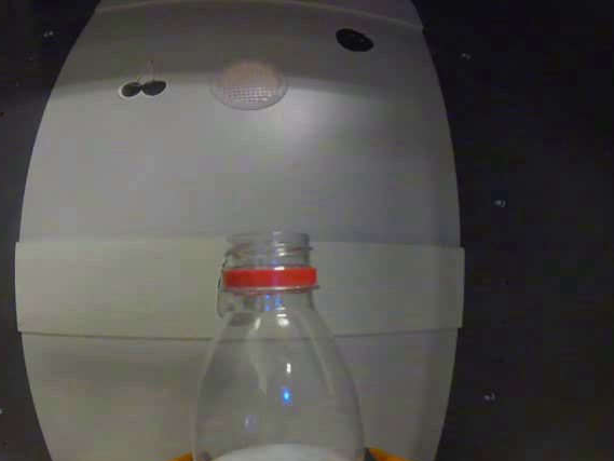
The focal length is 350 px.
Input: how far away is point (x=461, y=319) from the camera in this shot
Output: 0.257 metres
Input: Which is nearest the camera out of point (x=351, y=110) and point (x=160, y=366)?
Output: point (x=160, y=366)
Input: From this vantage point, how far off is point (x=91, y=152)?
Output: 0.211 metres
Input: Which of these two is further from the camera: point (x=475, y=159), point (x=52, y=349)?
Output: point (x=475, y=159)
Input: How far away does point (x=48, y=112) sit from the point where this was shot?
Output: 0.205 metres
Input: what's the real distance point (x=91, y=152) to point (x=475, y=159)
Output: 0.300 metres
